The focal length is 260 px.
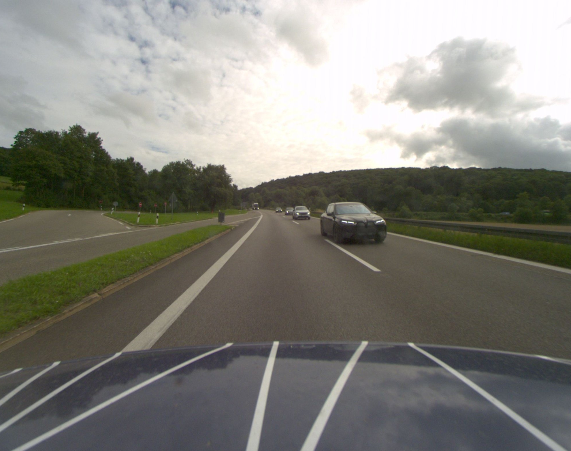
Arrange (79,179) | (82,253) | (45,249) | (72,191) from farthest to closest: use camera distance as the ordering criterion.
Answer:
(79,179), (72,191), (45,249), (82,253)

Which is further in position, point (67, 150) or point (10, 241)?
point (67, 150)

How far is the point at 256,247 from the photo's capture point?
11.2m

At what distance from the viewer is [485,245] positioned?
864 cm

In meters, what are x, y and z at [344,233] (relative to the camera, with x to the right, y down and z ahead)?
(2.80, 0.35, 12.79)

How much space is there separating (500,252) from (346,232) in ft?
19.4

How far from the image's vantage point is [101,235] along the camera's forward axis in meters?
15.5

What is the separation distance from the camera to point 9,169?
41.4 meters

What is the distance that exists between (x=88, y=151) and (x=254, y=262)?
6385 centimetres

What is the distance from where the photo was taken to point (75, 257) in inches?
359

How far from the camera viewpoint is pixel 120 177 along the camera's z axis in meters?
64.5

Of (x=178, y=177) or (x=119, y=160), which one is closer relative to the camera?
(x=178, y=177)

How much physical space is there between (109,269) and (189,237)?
18.3ft

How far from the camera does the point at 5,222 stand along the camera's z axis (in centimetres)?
2065

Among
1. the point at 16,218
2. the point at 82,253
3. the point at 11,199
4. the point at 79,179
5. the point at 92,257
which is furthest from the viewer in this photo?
the point at 79,179

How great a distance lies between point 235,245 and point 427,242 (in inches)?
326

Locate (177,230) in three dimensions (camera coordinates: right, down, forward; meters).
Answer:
(-8.21, 0.34, 19.62)

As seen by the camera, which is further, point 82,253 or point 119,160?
point 119,160

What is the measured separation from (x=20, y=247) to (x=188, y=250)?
25.5 feet

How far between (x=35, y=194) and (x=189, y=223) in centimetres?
4066

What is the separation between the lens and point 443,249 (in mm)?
9584

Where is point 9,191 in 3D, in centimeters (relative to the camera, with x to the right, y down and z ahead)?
(-7288, -897, 6629)

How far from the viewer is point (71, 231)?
55.9ft
